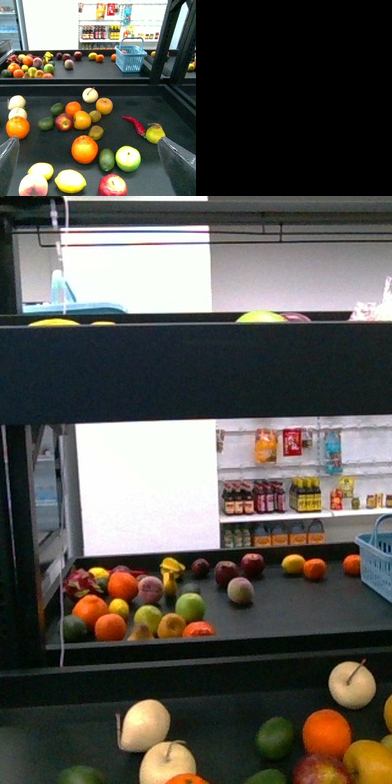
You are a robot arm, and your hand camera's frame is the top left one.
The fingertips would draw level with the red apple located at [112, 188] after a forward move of 21.4 centimeters.
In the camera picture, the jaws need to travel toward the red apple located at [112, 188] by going down.
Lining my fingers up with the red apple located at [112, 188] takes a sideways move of 9.9 centimeters to the right.
